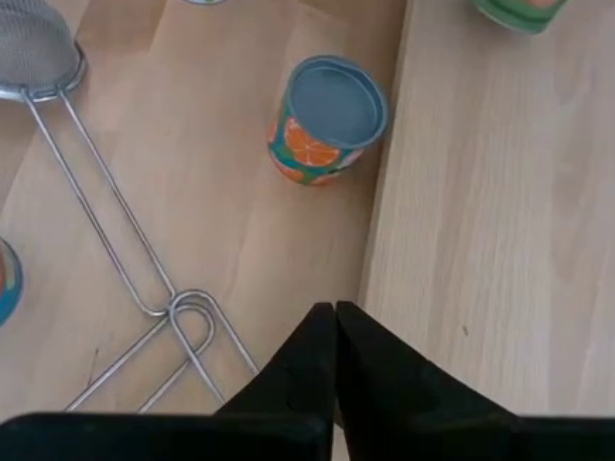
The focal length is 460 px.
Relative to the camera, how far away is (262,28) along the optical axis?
1.147 ft

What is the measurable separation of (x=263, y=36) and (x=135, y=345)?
0.790 feet

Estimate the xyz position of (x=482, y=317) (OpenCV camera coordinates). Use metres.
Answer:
(0.106, 0.053, 0.280)

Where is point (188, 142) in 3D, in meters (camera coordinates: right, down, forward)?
(-0.079, -0.059, 0.303)

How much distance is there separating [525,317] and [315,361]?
0.256 meters

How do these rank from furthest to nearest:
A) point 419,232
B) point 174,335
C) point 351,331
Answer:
point 419,232
point 174,335
point 351,331

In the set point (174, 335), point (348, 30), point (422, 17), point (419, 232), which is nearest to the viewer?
point (174, 335)

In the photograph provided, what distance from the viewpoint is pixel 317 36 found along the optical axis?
36.3 cm

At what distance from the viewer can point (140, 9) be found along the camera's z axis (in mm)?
322

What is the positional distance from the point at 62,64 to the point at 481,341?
0.993ft

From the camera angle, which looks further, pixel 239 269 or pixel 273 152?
pixel 273 152

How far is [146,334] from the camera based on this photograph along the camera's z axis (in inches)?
10.09

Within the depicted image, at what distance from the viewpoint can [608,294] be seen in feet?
1.035

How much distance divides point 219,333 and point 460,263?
153 mm

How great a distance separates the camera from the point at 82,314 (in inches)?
9.91

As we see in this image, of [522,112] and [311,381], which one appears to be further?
[522,112]

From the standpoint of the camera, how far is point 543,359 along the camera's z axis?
0.284 meters

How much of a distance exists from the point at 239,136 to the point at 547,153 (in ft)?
0.727

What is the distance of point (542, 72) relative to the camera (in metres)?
0.361

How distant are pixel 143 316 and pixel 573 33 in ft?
1.316

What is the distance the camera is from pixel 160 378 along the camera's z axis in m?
0.253

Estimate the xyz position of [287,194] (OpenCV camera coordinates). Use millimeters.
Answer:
(-14, -24, 314)
